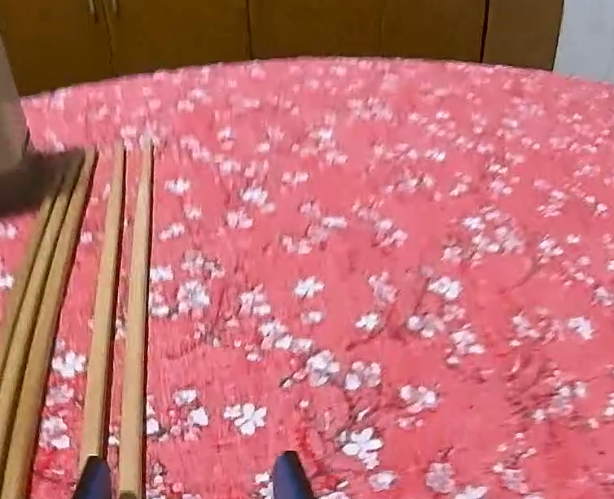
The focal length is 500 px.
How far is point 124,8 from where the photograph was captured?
46.10 inches

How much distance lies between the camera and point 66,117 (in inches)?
12.21

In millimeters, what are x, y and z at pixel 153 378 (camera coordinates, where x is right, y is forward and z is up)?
(-51, 157, -42)

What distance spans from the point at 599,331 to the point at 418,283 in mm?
85

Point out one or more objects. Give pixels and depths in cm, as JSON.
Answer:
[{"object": "chopstick", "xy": [132, 432], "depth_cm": 13.9}, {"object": "table", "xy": [521, 302], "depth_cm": 19.6}]

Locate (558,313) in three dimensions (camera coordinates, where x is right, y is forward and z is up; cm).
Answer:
(10.8, 19.3, -2.2)

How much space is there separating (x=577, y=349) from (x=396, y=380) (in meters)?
0.082

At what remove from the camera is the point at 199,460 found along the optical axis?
0.449 ft

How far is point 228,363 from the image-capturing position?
16.5 cm

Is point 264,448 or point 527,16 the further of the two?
point 527,16

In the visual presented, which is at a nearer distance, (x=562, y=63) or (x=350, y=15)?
(x=350, y=15)

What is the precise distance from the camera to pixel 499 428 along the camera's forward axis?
5.96 inches

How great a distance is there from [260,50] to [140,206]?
1290mm

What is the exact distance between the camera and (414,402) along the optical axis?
6.20 inches

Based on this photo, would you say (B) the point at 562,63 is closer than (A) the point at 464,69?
No

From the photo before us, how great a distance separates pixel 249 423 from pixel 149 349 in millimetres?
46

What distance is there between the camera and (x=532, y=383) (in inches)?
6.53

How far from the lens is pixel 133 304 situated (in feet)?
0.584
